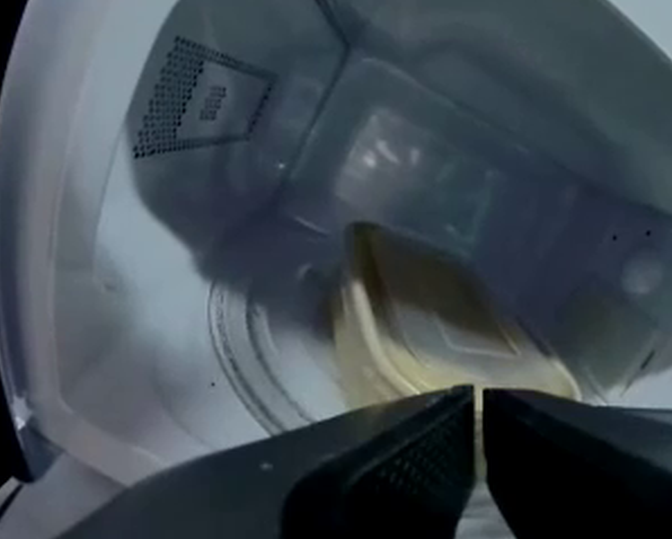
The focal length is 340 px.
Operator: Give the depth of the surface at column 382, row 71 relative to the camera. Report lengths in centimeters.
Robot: Around 28.7 centimeters.
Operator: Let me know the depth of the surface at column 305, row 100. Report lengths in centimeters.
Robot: I'd estimate 28.2 centimeters.
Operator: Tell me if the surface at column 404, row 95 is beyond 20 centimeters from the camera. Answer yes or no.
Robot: yes
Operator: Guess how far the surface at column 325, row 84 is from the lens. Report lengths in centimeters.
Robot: It's about 28.1 centimeters away.
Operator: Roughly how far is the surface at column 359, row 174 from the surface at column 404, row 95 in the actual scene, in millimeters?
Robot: My estimate is 90 millimeters.
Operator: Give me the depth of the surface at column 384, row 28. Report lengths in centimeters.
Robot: The surface at column 384, row 28 sits about 17.6 centimeters away.
